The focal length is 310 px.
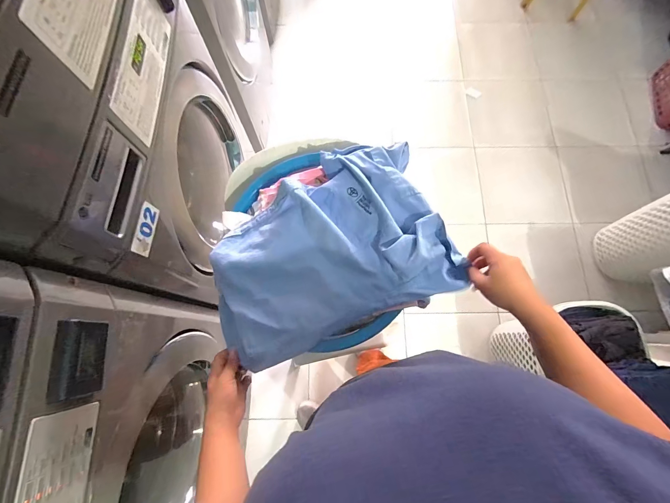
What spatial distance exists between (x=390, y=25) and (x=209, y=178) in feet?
4.55

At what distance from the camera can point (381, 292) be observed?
51.5cm

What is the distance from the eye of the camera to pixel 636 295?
1142 mm

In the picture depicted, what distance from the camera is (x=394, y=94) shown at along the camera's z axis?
5.247 ft

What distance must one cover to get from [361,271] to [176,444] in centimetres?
76.9

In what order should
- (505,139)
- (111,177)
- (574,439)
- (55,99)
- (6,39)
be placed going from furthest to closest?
(505,139)
(111,177)
(55,99)
(6,39)
(574,439)

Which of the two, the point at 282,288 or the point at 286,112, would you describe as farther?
the point at 286,112

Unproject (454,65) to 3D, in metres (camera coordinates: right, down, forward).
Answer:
(0.594, -0.920, 1.547)

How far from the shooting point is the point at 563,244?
1.39 metres

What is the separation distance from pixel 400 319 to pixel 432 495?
3.701 ft

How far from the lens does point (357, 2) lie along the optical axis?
183.8 cm

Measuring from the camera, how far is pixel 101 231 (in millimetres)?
466

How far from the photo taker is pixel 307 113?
1619mm

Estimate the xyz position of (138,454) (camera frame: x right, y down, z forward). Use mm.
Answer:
(-470, 488, 752)

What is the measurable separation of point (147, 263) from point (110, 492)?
0.41 m

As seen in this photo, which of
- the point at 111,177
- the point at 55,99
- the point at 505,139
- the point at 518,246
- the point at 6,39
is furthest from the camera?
the point at 505,139

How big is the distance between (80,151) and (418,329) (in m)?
1.20

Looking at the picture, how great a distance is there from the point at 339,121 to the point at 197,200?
94.5 centimetres

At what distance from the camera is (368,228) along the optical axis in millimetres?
531

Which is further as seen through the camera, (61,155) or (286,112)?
(286,112)

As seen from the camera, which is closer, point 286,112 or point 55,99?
point 55,99

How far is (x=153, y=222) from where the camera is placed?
58.0 centimetres

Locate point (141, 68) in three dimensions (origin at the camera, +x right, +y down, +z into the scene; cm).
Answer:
(-32.7, -30.9, 52.9)
